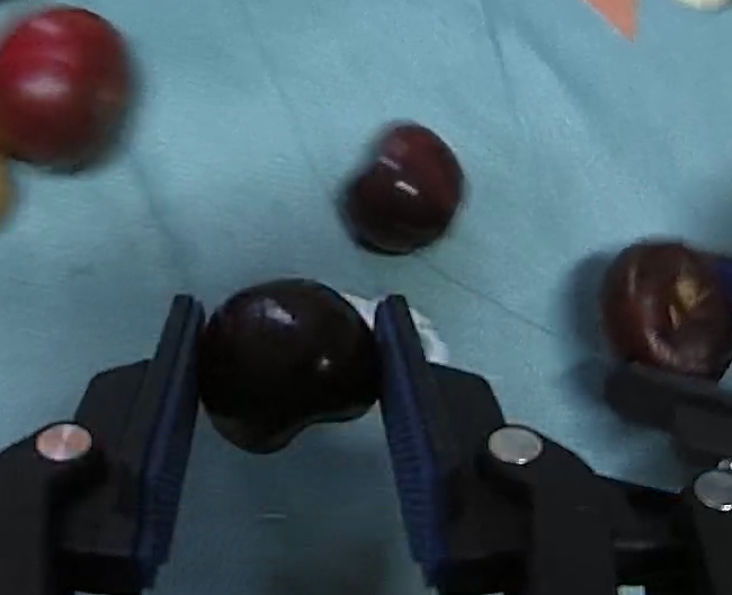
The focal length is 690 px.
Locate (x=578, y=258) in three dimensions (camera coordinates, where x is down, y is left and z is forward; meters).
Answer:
(-0.009, -0.063, 0.199)

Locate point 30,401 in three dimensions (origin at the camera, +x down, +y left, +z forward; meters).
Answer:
(0.028, 0.079, 0.153)

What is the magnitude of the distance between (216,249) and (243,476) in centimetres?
5.7

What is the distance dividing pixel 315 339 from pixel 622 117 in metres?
0.15

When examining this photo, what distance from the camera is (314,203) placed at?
0.590 feet

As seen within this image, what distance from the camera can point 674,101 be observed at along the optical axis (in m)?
0.22

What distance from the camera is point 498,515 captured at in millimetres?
80

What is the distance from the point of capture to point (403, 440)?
0.10 meters

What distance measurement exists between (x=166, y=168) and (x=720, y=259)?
154 mm

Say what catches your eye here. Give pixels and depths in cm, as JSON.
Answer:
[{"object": "red plum", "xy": [55, 87], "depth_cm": 13.8}, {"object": "dark plum", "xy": [288, 356], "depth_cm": 11.6}]

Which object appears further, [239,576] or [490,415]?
[239,576]

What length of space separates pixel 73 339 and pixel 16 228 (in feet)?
0.11

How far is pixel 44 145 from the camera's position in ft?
0.47

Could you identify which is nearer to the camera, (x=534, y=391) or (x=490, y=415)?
(x=490, y=415)

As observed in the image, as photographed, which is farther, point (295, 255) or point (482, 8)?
point (482, 8)

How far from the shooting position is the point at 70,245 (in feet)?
0.53

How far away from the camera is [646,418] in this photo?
16.3 centimetres

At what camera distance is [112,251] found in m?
0.17
